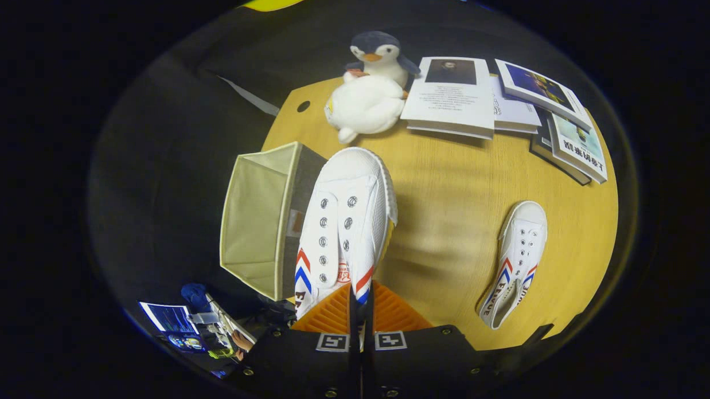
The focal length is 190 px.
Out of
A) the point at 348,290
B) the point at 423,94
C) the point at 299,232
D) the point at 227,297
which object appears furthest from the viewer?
the point at 227,297

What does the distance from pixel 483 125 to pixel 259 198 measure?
48.2 centimetres

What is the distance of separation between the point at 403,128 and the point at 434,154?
102mm

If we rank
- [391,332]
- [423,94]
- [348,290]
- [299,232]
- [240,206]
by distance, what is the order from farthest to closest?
[240,206]
[423,94]
[299,232]
[348,290]
[391,332]

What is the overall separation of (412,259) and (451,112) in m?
0.315

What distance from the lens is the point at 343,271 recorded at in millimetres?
128

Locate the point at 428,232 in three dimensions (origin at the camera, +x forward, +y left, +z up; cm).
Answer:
(31.7, -13.3, -6.8)

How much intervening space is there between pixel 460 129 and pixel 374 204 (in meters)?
0.254

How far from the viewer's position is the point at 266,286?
0.257 m

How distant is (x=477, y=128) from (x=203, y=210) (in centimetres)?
110.5

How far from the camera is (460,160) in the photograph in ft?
1.016

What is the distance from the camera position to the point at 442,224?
0.308m

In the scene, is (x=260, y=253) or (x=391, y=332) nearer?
(x=391, y=332)

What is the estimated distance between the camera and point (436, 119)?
274mm

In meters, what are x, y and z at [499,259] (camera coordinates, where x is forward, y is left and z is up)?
(0.221, -0.231, -0.108)

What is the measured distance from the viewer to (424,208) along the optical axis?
329 millimetres

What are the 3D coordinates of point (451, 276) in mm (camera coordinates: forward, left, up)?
(281, -173, -158)

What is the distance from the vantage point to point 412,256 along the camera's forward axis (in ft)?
1.060

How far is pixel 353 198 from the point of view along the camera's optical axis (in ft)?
0.442

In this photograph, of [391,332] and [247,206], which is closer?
[391,332]

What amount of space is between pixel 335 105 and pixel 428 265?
410 millimetres

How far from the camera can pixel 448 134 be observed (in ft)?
1.079
